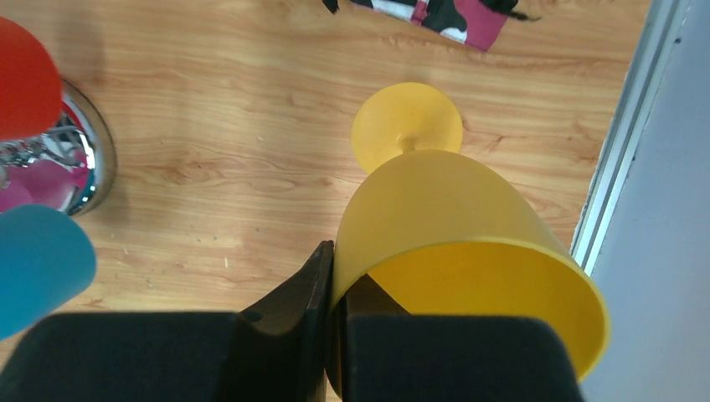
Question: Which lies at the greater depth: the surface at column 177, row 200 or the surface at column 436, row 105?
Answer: surface at column 177, row 200

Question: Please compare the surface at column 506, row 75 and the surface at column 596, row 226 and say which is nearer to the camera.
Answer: surface at column 506, row 75

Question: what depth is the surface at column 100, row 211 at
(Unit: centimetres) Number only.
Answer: 36.1

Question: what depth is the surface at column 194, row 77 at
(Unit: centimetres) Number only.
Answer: 32.1

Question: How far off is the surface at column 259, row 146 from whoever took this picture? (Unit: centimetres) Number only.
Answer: 34.1

